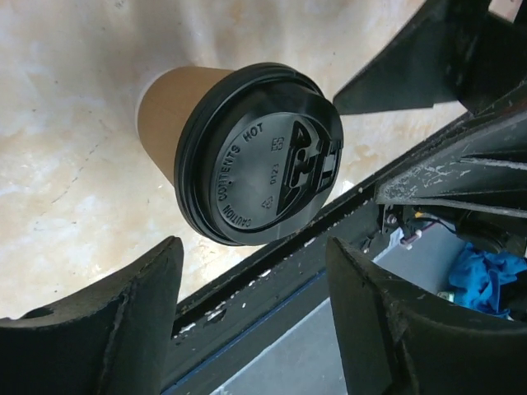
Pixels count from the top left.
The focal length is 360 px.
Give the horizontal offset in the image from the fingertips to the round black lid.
0.4 centimeters right

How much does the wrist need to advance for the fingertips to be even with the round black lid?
About 3.1 centimeters

